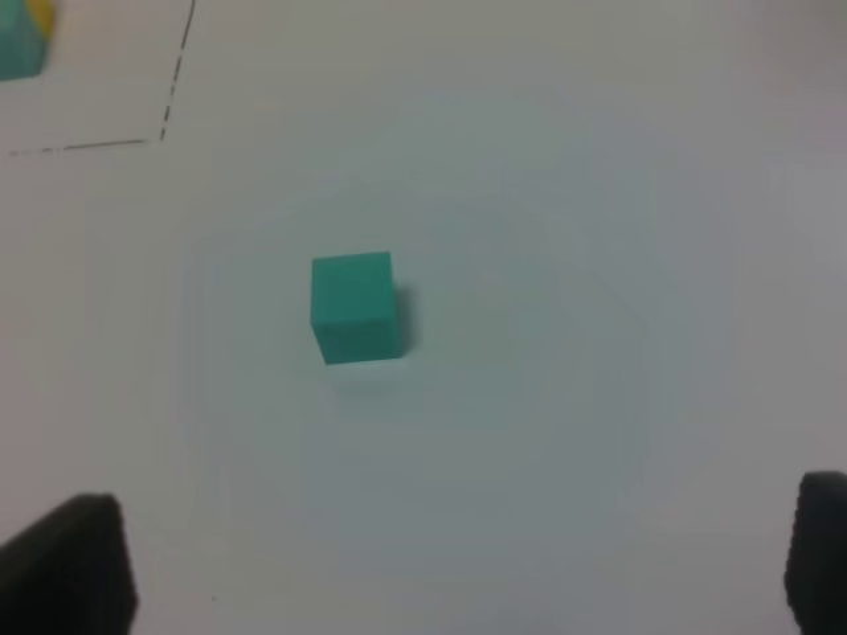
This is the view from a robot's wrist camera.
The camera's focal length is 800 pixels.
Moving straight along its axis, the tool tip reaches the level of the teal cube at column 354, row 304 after 264 mm.
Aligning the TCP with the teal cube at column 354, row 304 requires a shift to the left.
